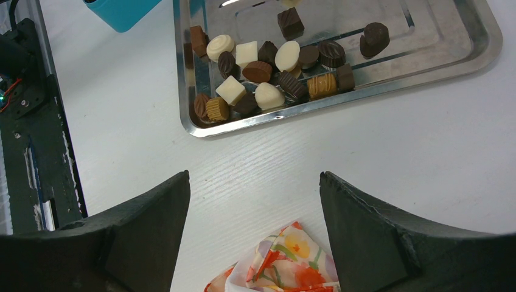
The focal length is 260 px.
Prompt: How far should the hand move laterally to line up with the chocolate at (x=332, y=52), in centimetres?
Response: 8.5 centimetres right.

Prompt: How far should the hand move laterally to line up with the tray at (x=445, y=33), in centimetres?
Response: 20.1 centimetres right.

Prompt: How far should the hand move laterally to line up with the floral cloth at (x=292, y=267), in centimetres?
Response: 3.6 centimetres right.

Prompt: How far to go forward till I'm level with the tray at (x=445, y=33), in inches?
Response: 7.3 inches.

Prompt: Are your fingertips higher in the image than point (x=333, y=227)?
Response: Yes.

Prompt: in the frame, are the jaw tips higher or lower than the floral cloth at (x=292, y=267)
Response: Higher.

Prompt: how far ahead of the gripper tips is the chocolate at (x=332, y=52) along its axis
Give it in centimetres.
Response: 18.2 centimetres.

